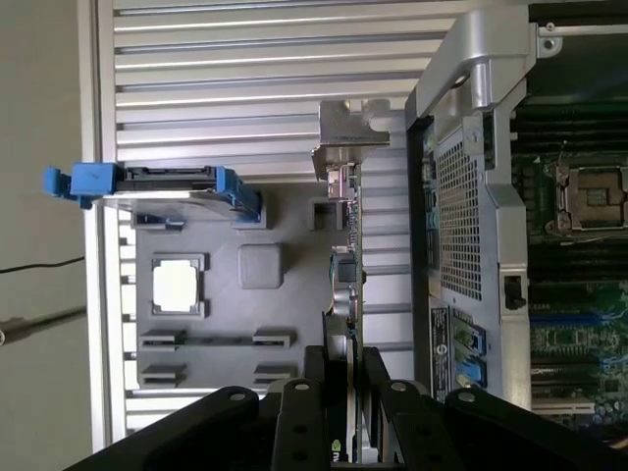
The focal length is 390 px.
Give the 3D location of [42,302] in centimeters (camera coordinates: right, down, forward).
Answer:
(-88.7, 20.6, 125.1)

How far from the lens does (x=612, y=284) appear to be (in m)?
0.368

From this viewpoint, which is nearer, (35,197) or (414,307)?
(414,307)

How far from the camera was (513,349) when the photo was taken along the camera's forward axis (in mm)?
222

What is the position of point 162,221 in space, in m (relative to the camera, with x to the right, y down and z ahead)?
(-0.143, -0.017, 0.362)

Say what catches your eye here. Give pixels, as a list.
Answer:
- gpu [343,231]

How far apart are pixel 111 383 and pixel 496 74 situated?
437mm

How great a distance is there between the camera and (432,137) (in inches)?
13.40

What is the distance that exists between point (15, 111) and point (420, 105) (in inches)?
57.45

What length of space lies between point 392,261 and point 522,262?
0.177 metres

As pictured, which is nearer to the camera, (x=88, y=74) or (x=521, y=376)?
(x=521, y=376)

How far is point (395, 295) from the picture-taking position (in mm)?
393

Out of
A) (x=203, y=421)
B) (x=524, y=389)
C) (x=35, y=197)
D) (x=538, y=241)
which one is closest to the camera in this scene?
(x=203, y=421)

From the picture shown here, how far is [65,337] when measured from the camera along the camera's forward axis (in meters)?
1.260

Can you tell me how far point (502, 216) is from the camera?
22.2 centimetres

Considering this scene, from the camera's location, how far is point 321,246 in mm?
389

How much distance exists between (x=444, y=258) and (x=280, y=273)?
0.484 feet

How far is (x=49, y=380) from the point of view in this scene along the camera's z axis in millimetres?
1264
